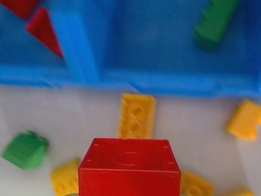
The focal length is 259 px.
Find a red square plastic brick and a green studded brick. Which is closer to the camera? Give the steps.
Red square plastic brick: pixel (127, 175), depth ≈ 7.9 cm
Green studded brick: pixel (218, 10), depth ≈ 23.5 cm
Compare the depths: 7.9 < 23.5
Closer to the camera: red square plastic brick
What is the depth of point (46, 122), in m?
0.296
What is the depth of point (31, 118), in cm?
30.1
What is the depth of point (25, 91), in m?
0.306
